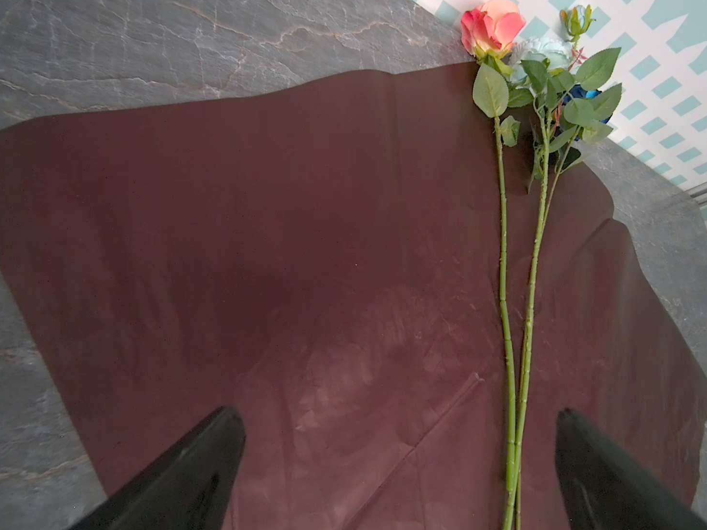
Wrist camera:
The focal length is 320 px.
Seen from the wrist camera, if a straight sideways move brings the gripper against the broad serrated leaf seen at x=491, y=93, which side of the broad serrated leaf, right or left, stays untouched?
Right.
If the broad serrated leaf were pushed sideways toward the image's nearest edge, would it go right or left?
Right.
